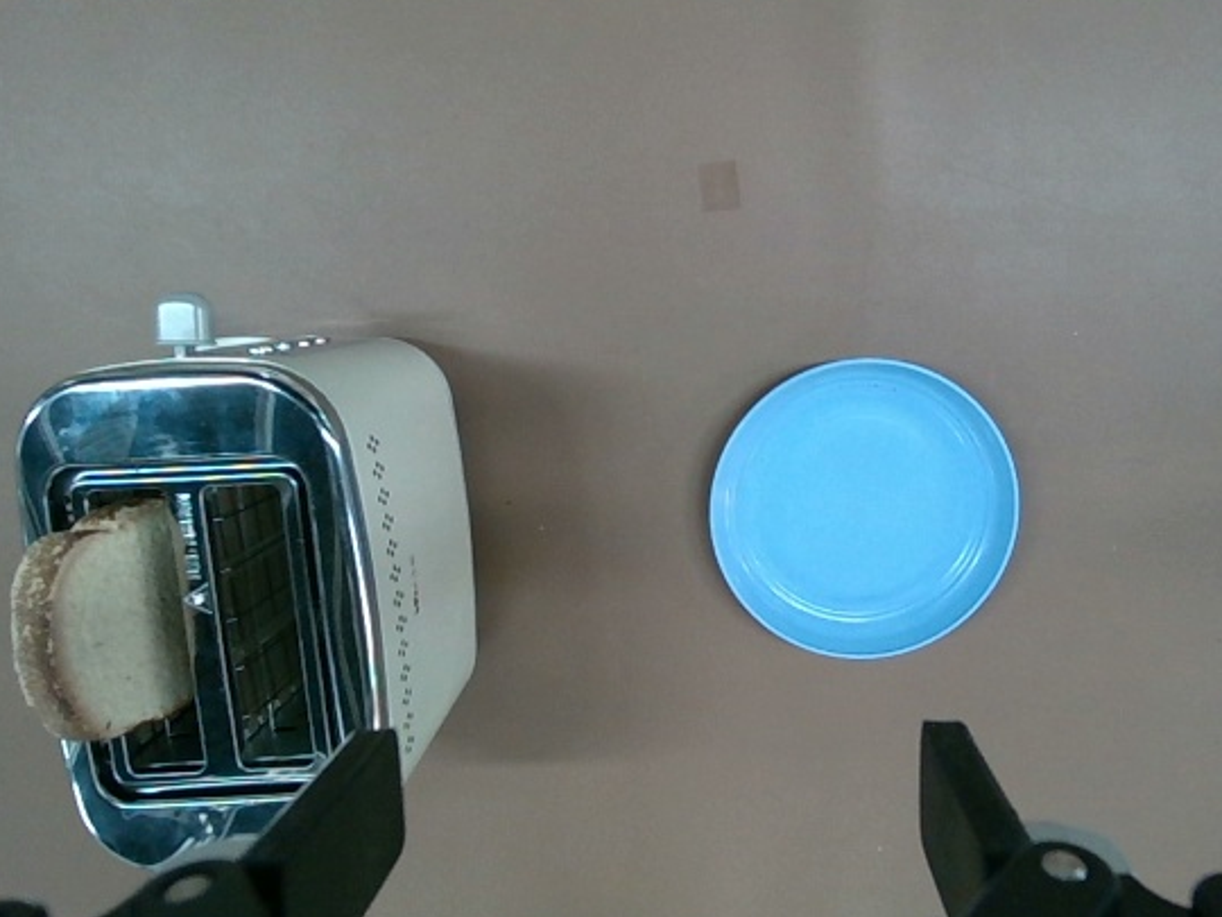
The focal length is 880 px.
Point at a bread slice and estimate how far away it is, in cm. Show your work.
Pixel: (98, 614)
Edges: (92, 512), (108, 736)
Apparent size = sqrt((108 - 92)^2 + (736 - 512)^2) = 225 px
Real size ≈ 9.8 cm
Distance from the camera = focal length * real size / apparent size = 880 * 9.8 / 225 = 38.3 cm
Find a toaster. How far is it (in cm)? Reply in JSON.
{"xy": [304, 463], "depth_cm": 38.9}
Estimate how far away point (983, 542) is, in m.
0.57
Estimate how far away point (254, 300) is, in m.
0.55
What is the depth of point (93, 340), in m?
0.56
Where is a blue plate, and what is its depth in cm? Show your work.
Pixel: (863, 496)
Edges: (711, 508), (1017, 508)
Apparent size = 1017 - 711 = 306 px
Real size ≈ 19.7 cm
Distance from the camera = focal length * real size / apparent size = 880 * 19.7 / 306 = 56.7 cm
